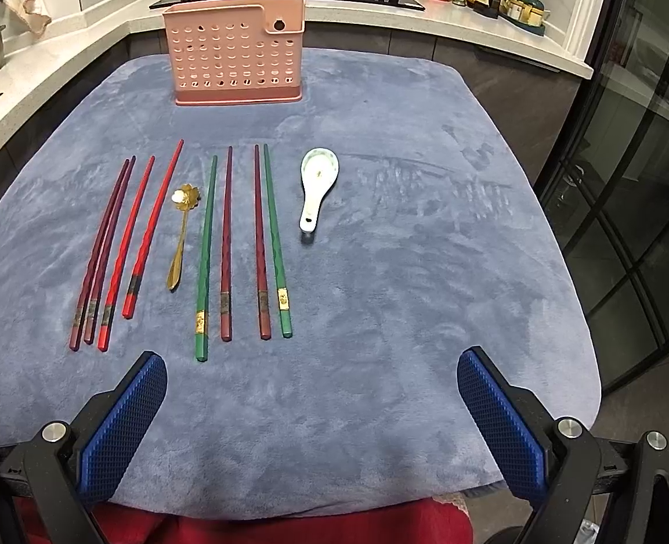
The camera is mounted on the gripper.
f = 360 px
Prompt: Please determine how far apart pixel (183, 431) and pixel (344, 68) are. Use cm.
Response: approximately 58.3 centimetres

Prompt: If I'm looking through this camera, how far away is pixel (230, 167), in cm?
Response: approximately 36.8 centimetres

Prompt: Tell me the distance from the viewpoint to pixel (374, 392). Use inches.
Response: approximately 9.5 inches

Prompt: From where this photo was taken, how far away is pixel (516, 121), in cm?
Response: approximately 94.8 centimetres

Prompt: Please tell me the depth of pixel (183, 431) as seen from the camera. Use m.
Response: approximately 0.212 metres

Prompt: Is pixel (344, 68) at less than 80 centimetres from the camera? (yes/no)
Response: yes

